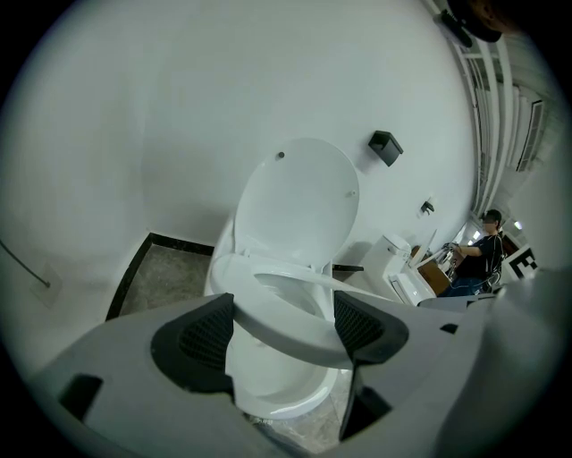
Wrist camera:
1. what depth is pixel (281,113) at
45.2 centimeters
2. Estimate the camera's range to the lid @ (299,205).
38.8 centimeters
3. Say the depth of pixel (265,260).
41.1 centimeters
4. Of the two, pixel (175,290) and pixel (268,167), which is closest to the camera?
pixel (268,167)
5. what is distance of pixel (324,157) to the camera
34.2 centimeters
